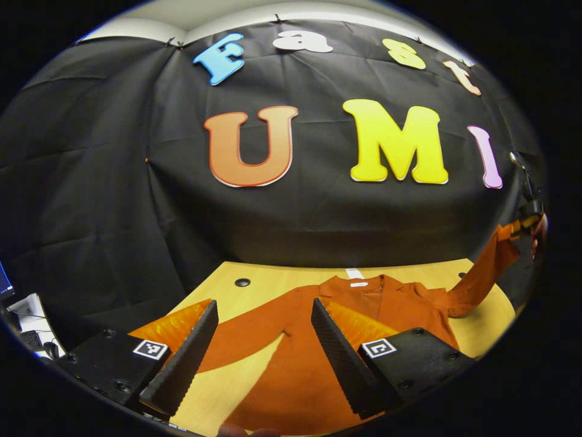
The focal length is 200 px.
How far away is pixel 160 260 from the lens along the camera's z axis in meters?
0.27

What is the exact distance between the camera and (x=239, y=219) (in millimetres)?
267

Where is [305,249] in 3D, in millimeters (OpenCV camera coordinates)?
(21, 50, 274)

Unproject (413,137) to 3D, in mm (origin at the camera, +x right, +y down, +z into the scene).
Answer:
(174, -125, 206)

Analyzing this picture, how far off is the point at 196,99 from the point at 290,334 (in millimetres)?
379

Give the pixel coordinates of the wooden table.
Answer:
(220, 394)

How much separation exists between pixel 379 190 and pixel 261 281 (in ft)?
0.68

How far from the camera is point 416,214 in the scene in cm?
23.2

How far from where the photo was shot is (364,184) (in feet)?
0.76

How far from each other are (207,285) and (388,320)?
232mm

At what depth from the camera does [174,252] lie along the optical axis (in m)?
0.29

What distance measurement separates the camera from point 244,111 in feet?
0.75

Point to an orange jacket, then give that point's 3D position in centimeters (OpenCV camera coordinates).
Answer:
(402, 303), at (13.3, 10.8, 17.6)

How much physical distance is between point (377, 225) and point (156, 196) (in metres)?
0.34

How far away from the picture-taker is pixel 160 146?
23.9 centimetres

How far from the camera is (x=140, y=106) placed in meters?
0.21
